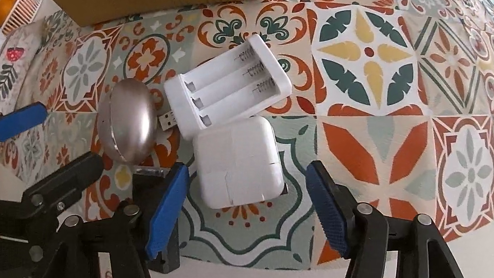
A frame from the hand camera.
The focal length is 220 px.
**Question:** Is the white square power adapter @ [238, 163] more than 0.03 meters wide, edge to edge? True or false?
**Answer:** true

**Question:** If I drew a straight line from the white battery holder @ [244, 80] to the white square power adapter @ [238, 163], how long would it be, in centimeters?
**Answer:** 6 centimeters

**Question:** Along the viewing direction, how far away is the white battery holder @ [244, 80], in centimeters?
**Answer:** 14 centimeters

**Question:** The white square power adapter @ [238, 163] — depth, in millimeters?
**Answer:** 107 millimeters

